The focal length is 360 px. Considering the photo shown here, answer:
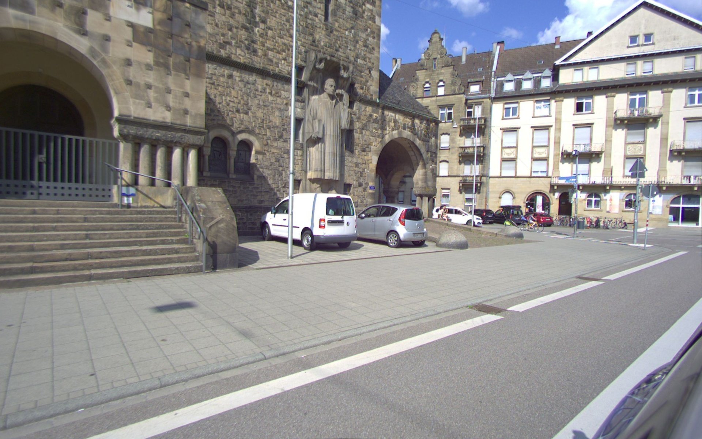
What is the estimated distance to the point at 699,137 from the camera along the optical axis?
37727 millimetres

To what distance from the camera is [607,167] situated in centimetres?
4117

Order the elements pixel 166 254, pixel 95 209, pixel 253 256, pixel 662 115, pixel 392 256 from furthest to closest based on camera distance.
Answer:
pixel 662 115 > pixel 392 256 > pixel 253 256 > pixel 95 209 > pixel 166 254

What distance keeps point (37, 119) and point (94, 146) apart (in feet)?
4.96

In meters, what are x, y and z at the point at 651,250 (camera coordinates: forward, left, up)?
(15.73, -13.22, -1.45)

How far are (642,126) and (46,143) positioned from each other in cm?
5120

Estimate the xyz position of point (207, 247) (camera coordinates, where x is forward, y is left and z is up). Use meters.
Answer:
(7.96, 3.04, -0.69)

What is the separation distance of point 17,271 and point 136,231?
2.27 m

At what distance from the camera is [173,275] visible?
24.3 feet

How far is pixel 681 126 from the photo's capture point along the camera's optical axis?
38.3 metres

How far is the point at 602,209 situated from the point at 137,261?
47707mm

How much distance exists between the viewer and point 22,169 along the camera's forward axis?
8634 mm

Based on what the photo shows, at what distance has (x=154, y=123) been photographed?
9488 mm

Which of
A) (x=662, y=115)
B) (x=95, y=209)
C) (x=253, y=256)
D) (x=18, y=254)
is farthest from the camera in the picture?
(x=662, y=115)

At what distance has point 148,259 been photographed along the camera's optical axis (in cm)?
754

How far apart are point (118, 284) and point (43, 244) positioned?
75.7 inches

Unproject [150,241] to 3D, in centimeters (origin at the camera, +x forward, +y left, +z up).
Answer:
(812, 438, -57)

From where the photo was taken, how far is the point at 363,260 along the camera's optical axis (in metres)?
10.2

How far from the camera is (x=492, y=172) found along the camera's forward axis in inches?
1832

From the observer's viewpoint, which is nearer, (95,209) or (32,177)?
(95,209)

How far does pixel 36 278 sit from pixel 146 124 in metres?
4.61

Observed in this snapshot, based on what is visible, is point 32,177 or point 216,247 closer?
point 216,247

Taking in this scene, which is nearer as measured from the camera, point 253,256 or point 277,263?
point 277,263
